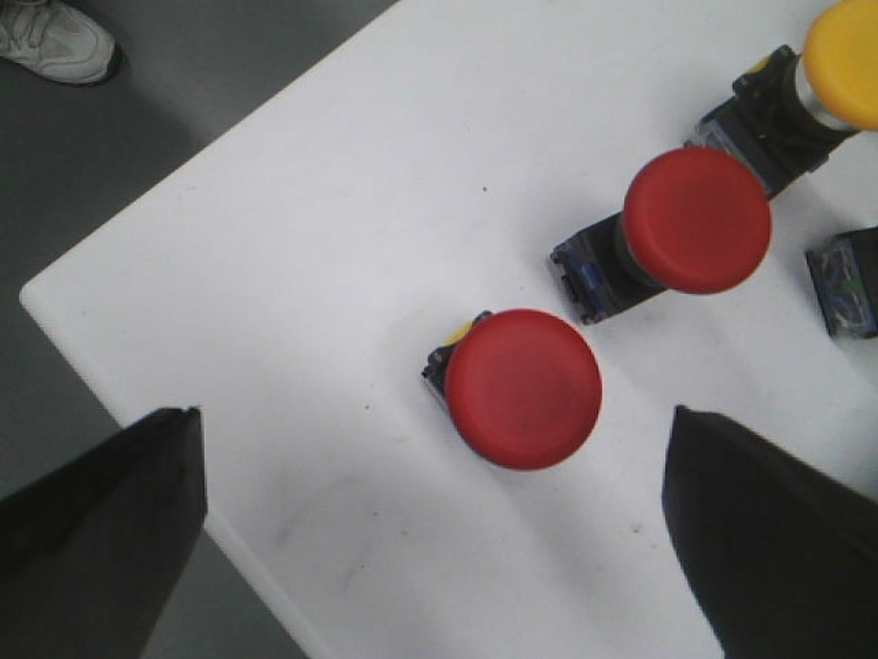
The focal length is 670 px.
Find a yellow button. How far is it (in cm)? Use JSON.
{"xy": [840, 54], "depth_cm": 18.3}
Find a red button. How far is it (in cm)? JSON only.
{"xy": [523, 376], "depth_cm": 16.2}
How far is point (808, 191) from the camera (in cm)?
25.7
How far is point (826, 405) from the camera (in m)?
0.25
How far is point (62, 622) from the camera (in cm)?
6.4
